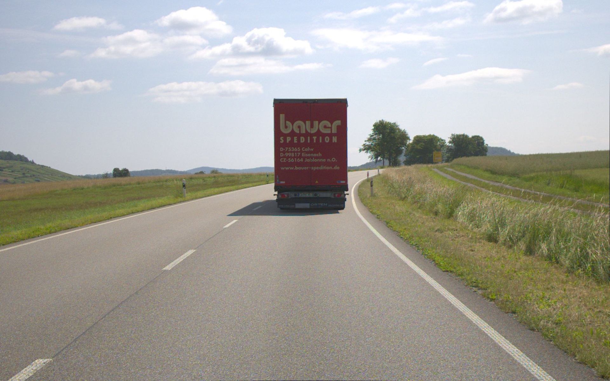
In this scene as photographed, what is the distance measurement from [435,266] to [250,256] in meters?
3.45

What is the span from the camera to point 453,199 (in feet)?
121

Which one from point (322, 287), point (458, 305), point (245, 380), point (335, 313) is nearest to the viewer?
point (245, 380)

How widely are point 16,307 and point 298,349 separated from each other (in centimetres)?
412

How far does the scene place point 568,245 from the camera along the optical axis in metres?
17.7

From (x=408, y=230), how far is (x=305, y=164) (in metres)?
10.5

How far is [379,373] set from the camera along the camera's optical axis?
8214 mm

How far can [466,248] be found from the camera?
789 inches

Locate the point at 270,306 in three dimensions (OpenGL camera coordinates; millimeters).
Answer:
(-361, -1321, -12027)

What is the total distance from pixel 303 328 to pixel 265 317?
792 millimetres

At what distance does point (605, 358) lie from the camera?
874 centimetres

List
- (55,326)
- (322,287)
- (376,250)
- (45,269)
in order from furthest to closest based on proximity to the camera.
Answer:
(376,250) → (45,269) → (322,287) → (55,326)

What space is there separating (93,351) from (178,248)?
1145 cm

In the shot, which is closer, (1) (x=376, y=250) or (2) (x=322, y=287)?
(2) (x=322, y=287)

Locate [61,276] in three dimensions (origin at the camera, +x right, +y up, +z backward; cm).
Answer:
(-341, -127, -1538)

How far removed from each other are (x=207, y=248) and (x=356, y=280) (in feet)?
20.0

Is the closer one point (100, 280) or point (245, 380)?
point (245, 380)

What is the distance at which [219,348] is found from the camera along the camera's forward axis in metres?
9.30

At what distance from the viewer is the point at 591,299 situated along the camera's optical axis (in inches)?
501

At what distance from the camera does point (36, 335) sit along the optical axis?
994 centimetres

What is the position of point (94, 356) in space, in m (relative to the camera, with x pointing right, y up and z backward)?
(-1.69, -1.37, -8.81)

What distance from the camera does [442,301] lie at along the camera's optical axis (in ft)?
41.8

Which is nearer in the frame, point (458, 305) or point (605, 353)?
point (605, 353)
